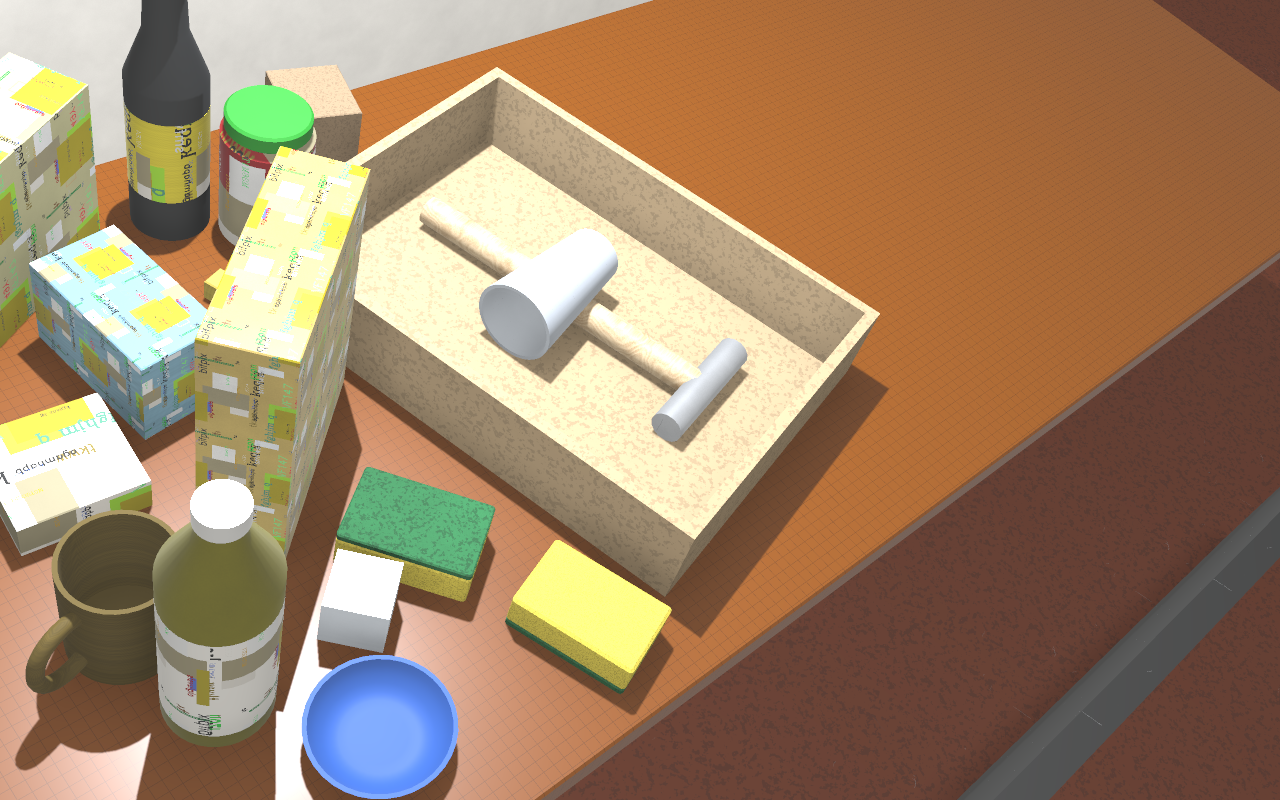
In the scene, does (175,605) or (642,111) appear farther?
(642,111)

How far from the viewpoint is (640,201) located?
1119 millimetres

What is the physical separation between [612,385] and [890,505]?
241mm

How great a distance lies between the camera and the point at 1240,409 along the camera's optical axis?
2.177 meters

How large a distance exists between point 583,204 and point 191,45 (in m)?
0.373

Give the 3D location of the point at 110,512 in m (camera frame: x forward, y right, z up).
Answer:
(0.757, -0.311, -0.066)

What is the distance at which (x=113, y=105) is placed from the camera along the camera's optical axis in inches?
50.88

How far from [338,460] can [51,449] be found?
187 mm

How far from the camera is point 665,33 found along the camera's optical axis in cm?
137.1

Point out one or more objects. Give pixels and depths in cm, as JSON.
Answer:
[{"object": "bottle", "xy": [219, 619], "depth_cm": 66.3}, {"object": "box", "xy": [66, 471], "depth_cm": 82.9}]

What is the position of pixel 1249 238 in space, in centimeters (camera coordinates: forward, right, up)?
(140.5, 66.4, 17.6)

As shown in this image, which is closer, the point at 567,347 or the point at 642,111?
the point at 567,347

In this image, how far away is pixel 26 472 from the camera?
2.695ft

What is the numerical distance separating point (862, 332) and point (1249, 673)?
1119 millimetres

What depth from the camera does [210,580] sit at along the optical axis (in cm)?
65.3

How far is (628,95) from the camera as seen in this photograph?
1285 millimetres

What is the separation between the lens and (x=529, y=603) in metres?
0.851
